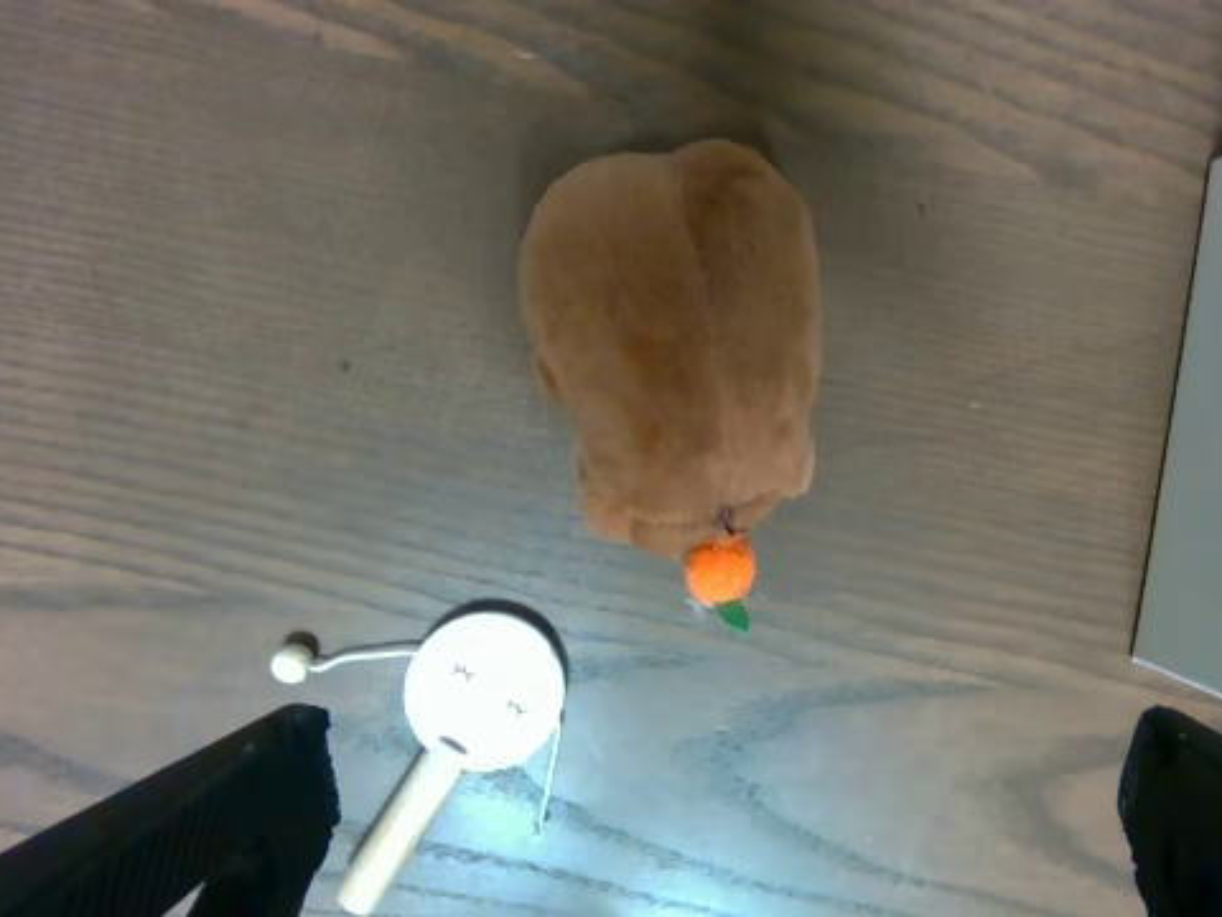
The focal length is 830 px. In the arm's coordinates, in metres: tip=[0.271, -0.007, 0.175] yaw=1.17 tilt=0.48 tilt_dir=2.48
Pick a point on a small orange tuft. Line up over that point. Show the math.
Small orange tuft: pixel (724, 559)
Spot straight below the gripper: (640, 565)
Error right in the image ≈ 0.022 m
Error up in the image ≈ 0.007 m
Image right, in the arm's axes = (cos(yaw), sin(yaw)) = (cos(1.17), sin(1.17)) = (0.390, 0.921)
Image up, in the arm's axes = (-sin(yaw), cos(yaw)) = (-0.921, 0.390)
Move = error right × image right + error up × image up = 0.022 × (0.390, 0.921) + 0.007 × (-0.921, 0.390) = (0.002, 0.023) m
Target = tip + move = (0.271, -0.007) + (0.002, 0.023) = (0.273, 0.016) m
Length of the move = √(0.002² + 0.023²) = 0.023 m
Lined up already (within 0.02 m)? 0.023 ≥ 0.02, so no
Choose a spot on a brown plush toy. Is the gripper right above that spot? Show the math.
Brown plush toy: pixel (668, 263)
Spot straight below the gripper: (640, 565)
Error right in the image ≈ 0.002 m
Error up in the image ≈ 0.081 m
Image right, in the arm's axes = (cos(yaw), sin(yaw)) = (cos(1.17), sin(1.17)) = (0.390, 0.921)
Image up, in the arm's axes = (-sin(yaw), cos(yaw)) = (-0.921, 0.390)
Move = error right × image right + error up × image up = 0.002 × (0.390, 0.921) + 0.081 × (-0.921, 0.390) = (-0.074, 0.033) m
Target = tip + move = (0.271, -0.007) + (-0.074, 0.033) = (0.197, 0.026) m
Length of the move = √((-0.074)² + 0.033²) = 0.081 m
Lined up (within 0.02 m)? 0.081 ≥ 0.02, so no
